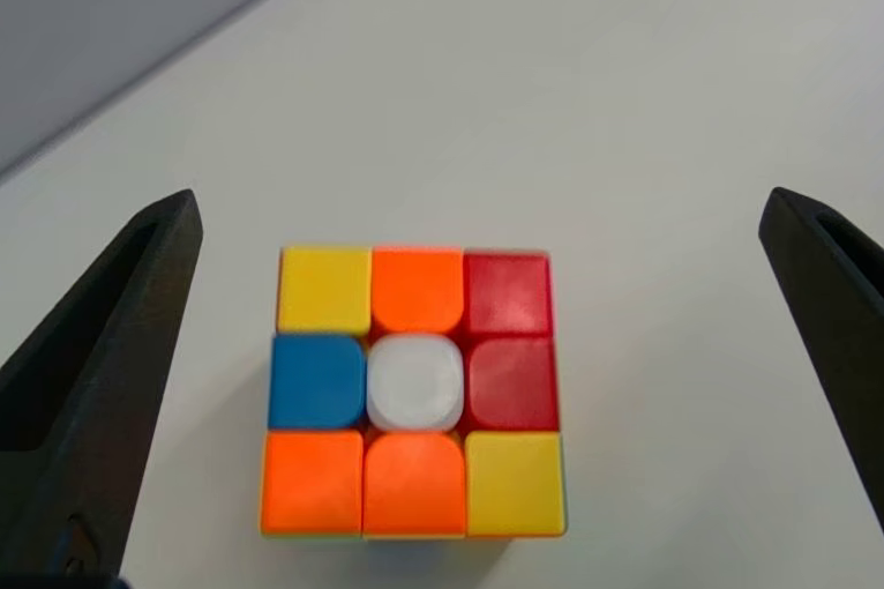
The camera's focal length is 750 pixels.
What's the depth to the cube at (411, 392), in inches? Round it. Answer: 6 in from the camera.
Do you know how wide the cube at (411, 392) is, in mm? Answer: Something like 57 mm.
